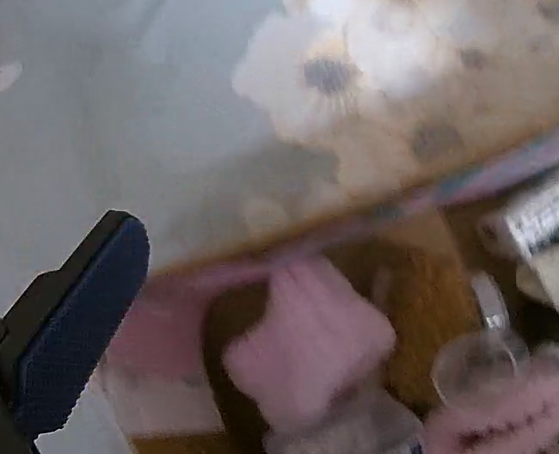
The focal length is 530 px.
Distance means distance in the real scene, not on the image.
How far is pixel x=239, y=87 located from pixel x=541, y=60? about 178 millimetres
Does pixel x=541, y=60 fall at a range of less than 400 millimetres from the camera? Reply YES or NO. YES
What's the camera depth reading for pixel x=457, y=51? about 277 millimetres
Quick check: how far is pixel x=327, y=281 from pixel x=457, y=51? about 153 millimetres
